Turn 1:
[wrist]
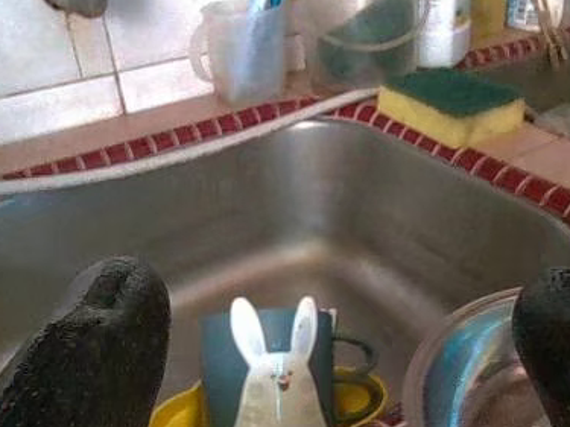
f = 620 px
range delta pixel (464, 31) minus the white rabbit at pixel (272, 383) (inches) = 10.2
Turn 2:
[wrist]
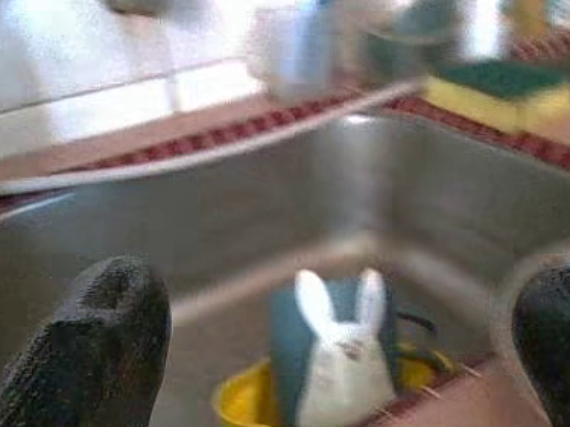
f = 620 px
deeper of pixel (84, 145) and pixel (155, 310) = pixel (84, 145)
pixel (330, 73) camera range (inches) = 22.3
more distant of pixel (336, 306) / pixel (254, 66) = pixel (254, 66)
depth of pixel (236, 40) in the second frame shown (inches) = 22.6
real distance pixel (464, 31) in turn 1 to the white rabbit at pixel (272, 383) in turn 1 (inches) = 16.4
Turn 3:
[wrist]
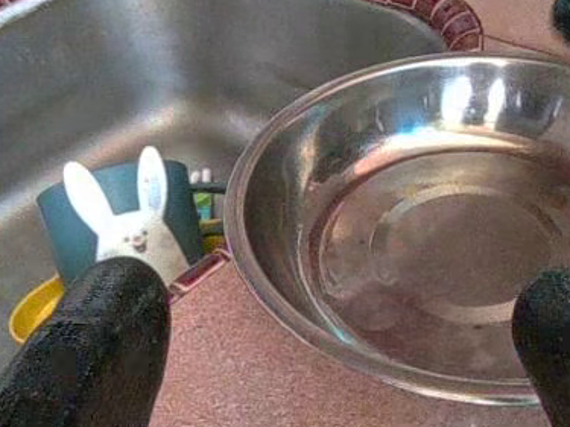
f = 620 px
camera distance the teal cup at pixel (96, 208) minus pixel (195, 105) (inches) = -8.5
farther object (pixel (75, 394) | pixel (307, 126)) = pixel (307, 126)
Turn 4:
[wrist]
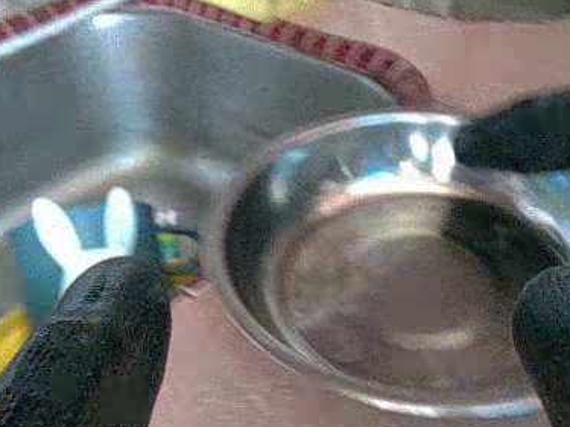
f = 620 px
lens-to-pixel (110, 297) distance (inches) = 3.4
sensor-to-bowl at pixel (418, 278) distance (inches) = 8.9
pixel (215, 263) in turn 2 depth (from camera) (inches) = 21.2
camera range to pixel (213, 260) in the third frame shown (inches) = 8.3
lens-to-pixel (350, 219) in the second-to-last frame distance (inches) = 8.4
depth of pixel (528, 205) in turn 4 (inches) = 9.2
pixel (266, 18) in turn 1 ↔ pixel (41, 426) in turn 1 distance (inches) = 19.3
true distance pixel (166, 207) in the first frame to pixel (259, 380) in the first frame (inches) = 8.3
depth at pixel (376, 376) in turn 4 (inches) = 7.5
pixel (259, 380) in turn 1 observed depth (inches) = 13.4
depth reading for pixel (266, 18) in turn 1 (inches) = 20.4
